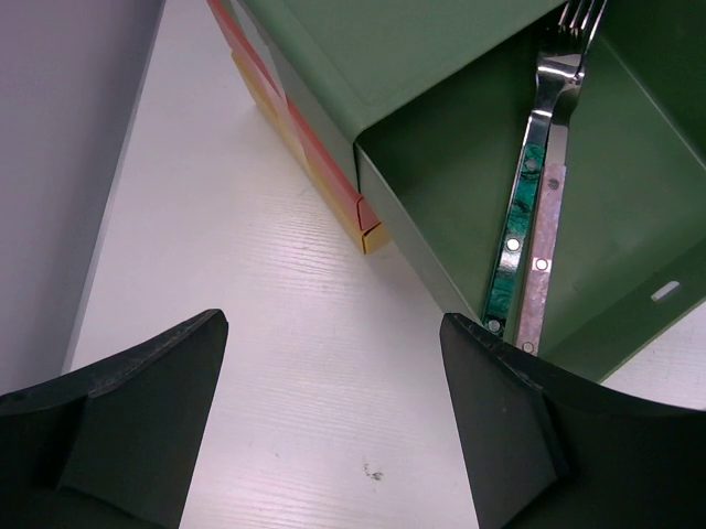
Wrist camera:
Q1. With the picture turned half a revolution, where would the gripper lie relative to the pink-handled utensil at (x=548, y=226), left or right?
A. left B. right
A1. B.

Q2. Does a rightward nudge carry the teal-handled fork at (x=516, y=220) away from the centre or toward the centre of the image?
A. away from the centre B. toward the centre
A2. A.

